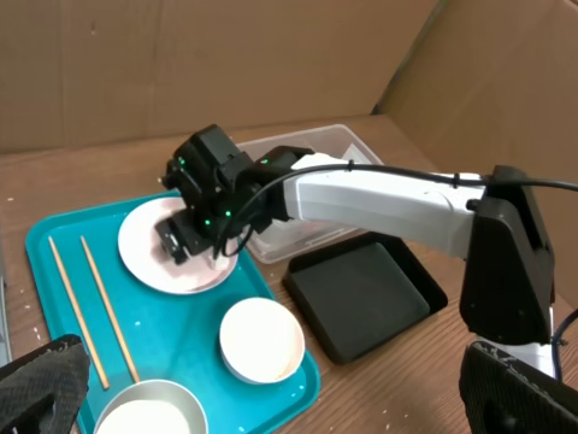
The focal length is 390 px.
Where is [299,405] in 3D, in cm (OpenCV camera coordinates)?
(1.4, 25.6, 53.0)

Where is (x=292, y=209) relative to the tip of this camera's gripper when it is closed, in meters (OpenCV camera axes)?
(0.007, -0.042, 0.312)

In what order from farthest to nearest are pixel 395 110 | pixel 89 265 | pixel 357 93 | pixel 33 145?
pixel 395 110 > pixel 357 93 > pixel 33 145 > pixel 89 265

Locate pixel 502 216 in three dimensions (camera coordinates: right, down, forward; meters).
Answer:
(0.158, 0.000, 0.294)

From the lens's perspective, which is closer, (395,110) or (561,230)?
(561,230)

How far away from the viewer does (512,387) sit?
3.03 inches

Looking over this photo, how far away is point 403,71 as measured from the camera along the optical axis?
1062 mm

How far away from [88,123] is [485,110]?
85.6 centimetres

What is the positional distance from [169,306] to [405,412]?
386mm

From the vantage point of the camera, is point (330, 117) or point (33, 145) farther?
point (330, 117)

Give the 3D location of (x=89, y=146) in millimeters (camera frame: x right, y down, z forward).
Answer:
(-365, -129, 701)

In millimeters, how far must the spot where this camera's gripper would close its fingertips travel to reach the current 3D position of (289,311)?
548

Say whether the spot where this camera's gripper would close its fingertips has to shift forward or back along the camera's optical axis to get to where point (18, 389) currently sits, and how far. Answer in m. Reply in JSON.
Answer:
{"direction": "back", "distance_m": 0.026}

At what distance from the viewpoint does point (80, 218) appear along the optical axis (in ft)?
1.935

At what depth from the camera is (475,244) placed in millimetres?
311

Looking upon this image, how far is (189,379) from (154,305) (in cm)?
11.5

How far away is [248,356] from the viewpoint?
0.543 meters

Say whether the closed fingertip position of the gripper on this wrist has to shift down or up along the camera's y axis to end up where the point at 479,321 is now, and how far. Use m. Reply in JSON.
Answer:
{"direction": "down", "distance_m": 0.056}

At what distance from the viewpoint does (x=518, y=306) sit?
31.7cm

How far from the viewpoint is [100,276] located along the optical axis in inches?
21.55

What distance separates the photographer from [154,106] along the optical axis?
0.717m

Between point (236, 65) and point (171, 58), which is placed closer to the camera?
point (171, 58)

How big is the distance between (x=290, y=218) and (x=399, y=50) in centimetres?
73.6

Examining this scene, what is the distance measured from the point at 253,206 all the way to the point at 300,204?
51 millimetres

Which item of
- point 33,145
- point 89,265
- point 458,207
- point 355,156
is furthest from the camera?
point 355,156

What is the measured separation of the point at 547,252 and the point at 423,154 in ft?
2.555

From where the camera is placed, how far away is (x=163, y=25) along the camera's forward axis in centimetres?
60.1
